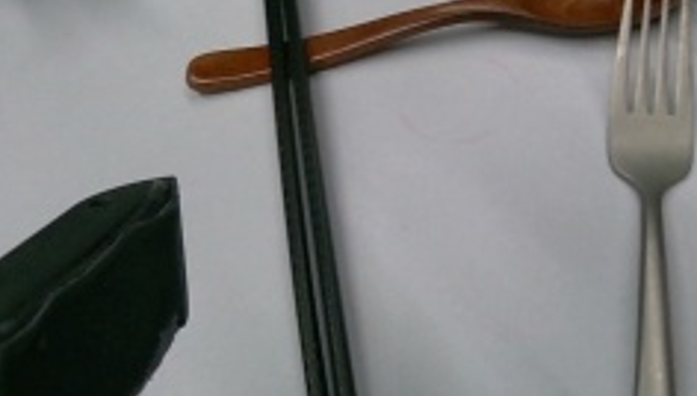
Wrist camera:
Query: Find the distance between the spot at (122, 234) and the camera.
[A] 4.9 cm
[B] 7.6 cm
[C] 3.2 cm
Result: B
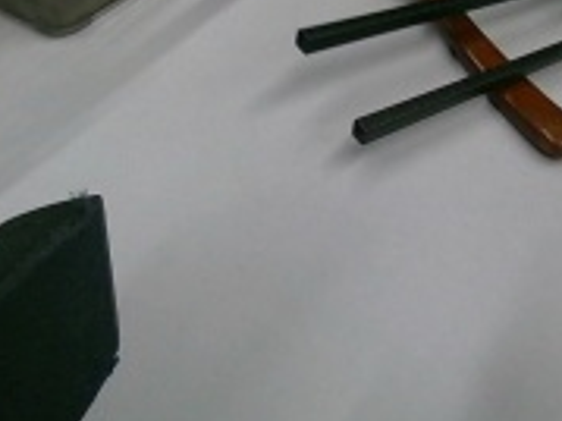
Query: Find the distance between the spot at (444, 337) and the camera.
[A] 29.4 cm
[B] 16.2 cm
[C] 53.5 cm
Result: B
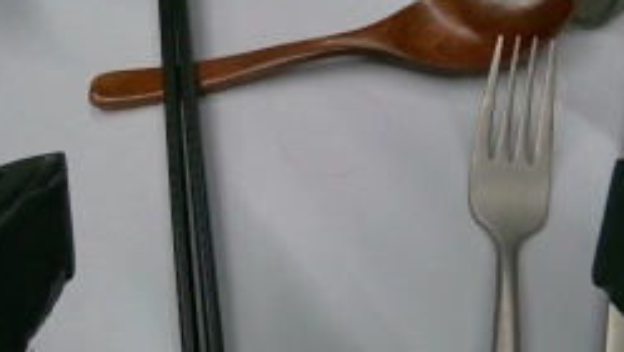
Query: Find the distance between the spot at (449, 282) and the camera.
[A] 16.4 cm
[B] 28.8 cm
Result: A
